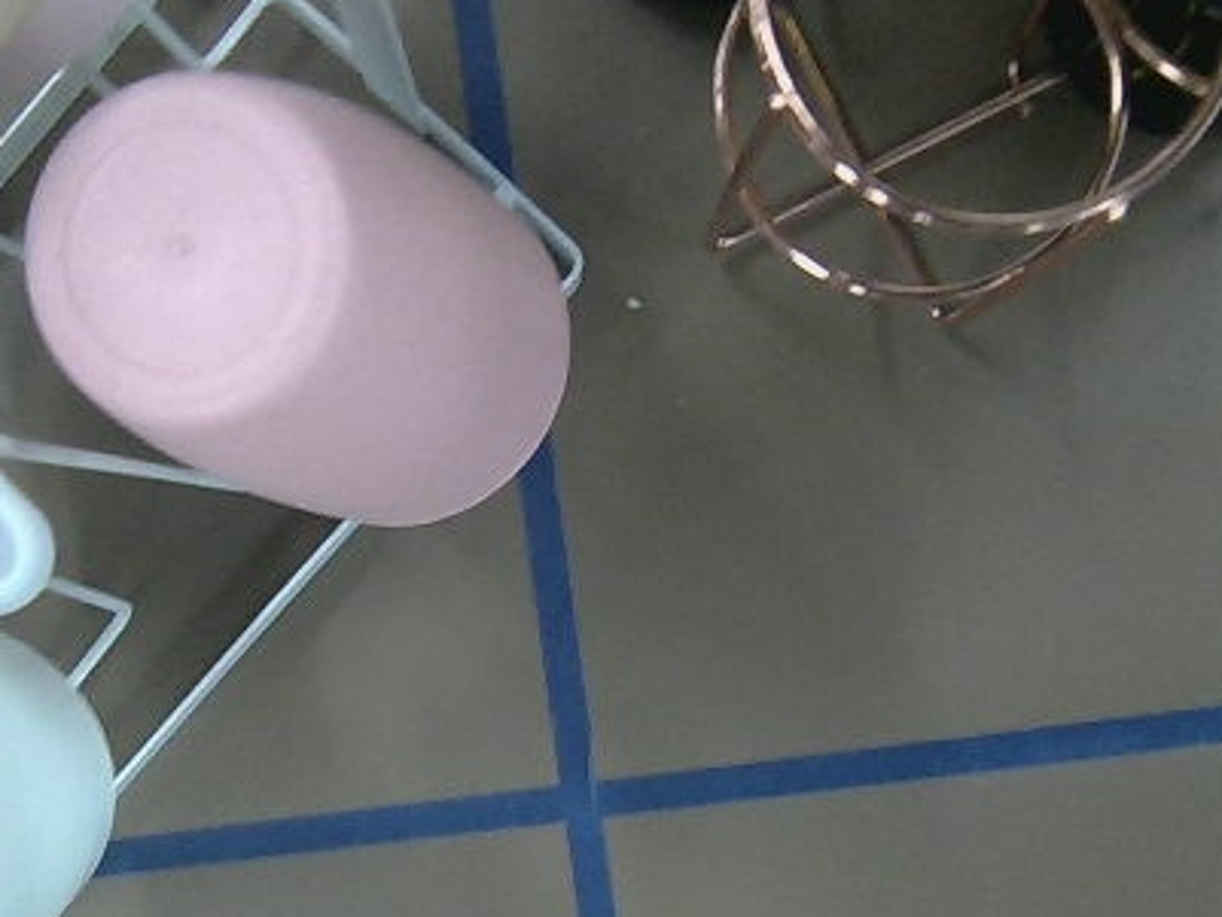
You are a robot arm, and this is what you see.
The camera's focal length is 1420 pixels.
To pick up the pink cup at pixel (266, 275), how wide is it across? The pink cup at pixel (266, 275): about 6.2 centimetres.
